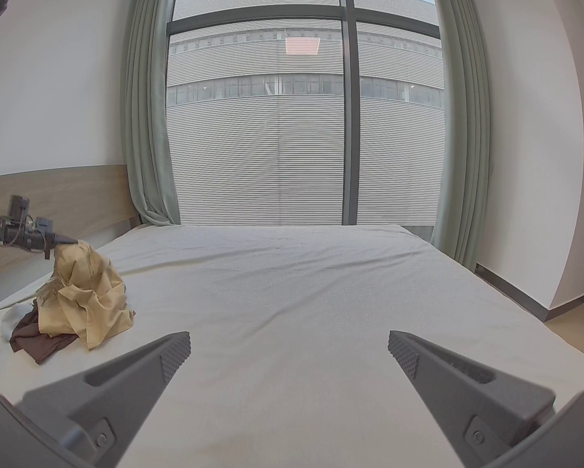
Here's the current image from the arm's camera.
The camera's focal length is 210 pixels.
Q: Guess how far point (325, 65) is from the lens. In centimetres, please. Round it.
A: 131 centimetres, roughly.
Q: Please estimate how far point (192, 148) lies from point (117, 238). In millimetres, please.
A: They're about 829 millimetres apart.
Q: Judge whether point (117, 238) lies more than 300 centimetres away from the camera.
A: nope
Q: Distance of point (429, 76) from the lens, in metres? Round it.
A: It's about 1.21 metres away.
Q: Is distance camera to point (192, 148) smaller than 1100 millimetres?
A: nope
